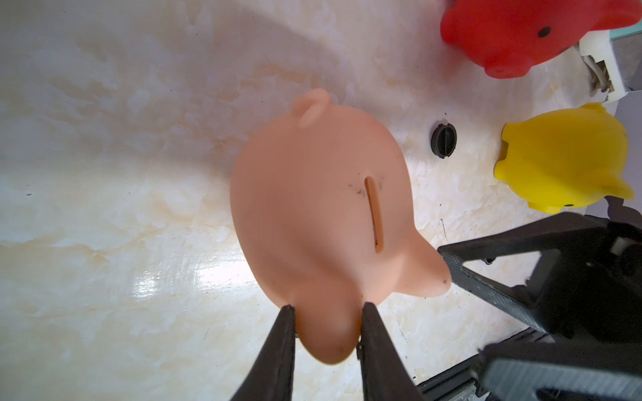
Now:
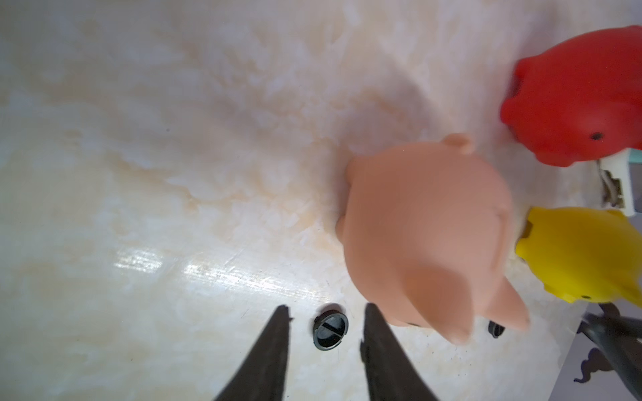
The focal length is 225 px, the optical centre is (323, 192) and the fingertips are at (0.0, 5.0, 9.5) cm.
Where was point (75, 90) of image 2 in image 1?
out of view
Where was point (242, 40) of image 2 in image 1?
[71, 63]
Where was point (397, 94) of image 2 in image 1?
[301, 56]
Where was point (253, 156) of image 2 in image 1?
[147, 186]
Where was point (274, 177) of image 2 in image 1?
[182, 198]
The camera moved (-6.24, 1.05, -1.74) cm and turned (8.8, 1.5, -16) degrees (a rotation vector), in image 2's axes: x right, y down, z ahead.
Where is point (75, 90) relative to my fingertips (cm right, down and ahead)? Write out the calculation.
In image 1: out of view, so can't triangulate
Depth by eye: about 11.3 cm
Right of the camera: about -12.6 cm
Down from the camera: about -4.8 cm
From the fingertips = (right, down, depth) - fingertips = (-12.6, -4.8, 11.3) - (0.0, 5.0, 9.5) = (-12.6, -9.8, 1.8) cm
Is that point where the fingertips would close? no
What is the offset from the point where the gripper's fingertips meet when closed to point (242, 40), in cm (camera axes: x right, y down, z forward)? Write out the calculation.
In image 1: (71, 63)
Lens distortion: small
Corrected for the turn = (71, 63) rotated by (-8.8, -1.5, 16) degrees = (120, 44)
Parallax in x = 120 - 242 = -122 px
Pixels from centre = 120 - 323 = -203 px
Depth = (focal length * move right - pixels from centre * move ahead) / parallax = (225 * (-6.24) - (-203) * (-1.74)) / (-122) = (-1404 - 353.22) / (-122) = -1757.22 / (-122) = 14.4 cm
Right of the camera: about -5.2 cm
Down from the camera: about -9.1 cm
From the fingertips = (right, down, depth) - fingertips = (-5.2, -9.1, 14.4) - (0.0, 5.0, 9.5) = (-5.2, -14.1, 4.9) cm
Is that point where the fingertips would close? no
